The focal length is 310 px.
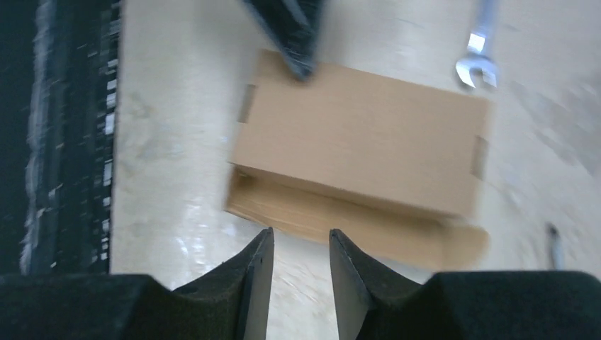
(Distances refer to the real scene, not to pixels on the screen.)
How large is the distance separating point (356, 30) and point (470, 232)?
0.212 meters

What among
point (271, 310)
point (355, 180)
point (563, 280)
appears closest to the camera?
point (563, 280)

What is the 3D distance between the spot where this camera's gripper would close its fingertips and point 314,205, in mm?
122

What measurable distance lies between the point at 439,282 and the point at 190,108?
27.9 cm

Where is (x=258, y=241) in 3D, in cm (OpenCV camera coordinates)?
(-1.9, 2.7, 12.4)

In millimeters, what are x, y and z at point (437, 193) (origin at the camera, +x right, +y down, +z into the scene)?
(94, 13, 220)

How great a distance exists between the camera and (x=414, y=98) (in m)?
0.229

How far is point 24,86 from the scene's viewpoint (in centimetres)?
27.2

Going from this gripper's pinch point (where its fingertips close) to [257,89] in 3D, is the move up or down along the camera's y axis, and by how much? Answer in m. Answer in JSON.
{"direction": "up", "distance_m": 0.089}

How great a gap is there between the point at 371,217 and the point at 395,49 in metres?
0.157

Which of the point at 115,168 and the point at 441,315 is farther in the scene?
the point at 115,168

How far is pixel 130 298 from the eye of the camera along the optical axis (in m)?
0.035

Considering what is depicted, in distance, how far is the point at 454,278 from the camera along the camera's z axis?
0.121 feet

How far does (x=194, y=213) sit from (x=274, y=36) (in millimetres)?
162

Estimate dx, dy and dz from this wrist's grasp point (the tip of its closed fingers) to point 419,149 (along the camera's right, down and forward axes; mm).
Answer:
(85, -44, 76)

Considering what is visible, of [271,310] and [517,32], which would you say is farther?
[517,32]

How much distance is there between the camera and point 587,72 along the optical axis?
0.287 meters

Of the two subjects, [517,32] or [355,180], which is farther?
[517,32]

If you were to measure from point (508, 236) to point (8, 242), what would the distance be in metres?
0.430

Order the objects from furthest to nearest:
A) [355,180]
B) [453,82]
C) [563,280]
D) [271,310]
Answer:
[453,82], [271,310], [355,180], [563,280]

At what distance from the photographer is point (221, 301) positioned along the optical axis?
6.1 centimetres

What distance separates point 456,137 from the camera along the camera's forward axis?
0.739ft

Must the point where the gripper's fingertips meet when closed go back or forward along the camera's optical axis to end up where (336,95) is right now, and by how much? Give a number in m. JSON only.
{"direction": "forward", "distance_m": 0.080}

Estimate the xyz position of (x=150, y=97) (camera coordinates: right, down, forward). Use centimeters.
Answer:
(-14.3, -7.1, 28.0)

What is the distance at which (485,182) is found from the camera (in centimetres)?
27.4

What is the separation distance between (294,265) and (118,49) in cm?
25.6

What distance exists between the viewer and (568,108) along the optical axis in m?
0.283
